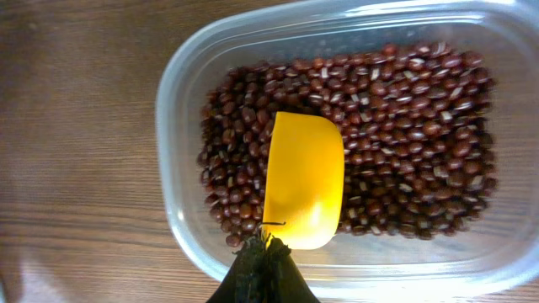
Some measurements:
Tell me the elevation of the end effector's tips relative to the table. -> 94 mm.
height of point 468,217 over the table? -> 47 mm.
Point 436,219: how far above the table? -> 45 mm.
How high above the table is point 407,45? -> 46 mm.
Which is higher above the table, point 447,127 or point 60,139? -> Point 447,127.
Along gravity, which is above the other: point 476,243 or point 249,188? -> Point 249,188.
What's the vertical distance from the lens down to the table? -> 184 mm.
